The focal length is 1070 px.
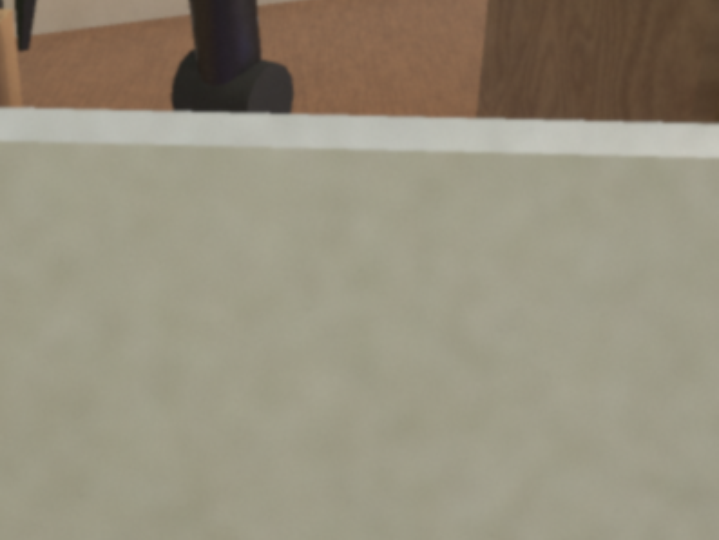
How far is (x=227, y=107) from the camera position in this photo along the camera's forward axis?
1082 millimetres

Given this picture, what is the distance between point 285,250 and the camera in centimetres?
24.2

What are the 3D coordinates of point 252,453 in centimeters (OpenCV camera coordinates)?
(-2.7, 4.6, 27.0)

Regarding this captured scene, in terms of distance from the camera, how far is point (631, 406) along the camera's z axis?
0.266m

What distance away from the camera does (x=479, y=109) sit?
63.6cm

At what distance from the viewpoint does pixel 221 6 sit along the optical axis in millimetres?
1032

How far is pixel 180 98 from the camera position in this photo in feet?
3.635

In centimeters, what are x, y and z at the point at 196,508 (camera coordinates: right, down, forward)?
(-4.3, 6.2, 27.8)

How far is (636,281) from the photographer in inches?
9.80

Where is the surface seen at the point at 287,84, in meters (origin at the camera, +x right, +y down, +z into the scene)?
(-0.077, -0.197, 1.125)

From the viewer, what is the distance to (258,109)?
1.089 metres

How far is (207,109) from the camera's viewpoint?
1.095 metres
